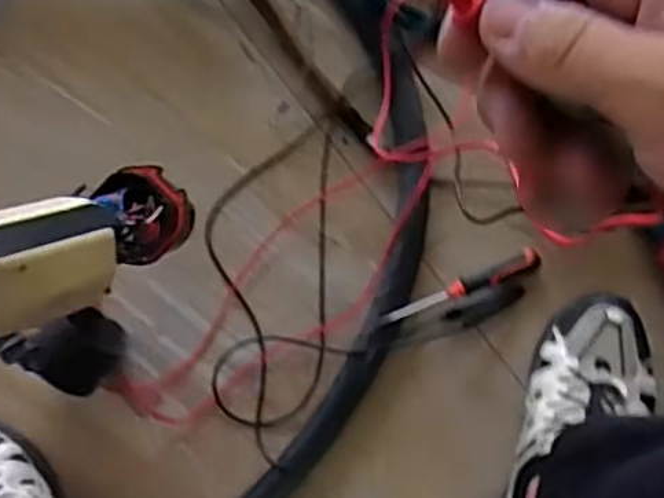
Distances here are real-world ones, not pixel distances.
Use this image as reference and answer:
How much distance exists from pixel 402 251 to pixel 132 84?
31.8 cm

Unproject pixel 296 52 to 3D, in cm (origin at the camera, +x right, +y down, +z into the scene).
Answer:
(-3.5, -19.5, 79.7)

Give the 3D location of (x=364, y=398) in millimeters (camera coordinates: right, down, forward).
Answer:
(31, 142, 762)

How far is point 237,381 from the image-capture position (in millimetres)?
750

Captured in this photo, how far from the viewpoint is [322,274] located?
77.0 cm

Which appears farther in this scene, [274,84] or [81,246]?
[274,84]

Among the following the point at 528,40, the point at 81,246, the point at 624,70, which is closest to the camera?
the point at 624,70

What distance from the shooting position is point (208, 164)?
2.614 ft

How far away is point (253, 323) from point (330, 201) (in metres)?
0.139

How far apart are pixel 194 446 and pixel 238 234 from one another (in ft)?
0.663

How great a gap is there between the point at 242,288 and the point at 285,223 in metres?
0.074

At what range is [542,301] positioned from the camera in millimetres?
760

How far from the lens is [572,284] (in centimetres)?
76.5

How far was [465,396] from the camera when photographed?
2.494 feet

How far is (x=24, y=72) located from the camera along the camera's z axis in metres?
0.807

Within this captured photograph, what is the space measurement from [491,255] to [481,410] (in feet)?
0.487

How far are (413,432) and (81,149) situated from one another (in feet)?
1.397

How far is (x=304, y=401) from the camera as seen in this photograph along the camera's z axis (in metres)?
0.748

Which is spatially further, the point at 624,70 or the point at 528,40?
the point at 528,40

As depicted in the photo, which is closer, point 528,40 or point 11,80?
point 528,40

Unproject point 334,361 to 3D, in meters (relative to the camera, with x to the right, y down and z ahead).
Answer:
(0.003, 0.105, 0.753)

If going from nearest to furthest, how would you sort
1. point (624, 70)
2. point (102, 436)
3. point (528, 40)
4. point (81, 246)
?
point (624, 70) < point (528, 40) < point (81, 246) < point (102, 436)

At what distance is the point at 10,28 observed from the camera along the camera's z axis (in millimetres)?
809
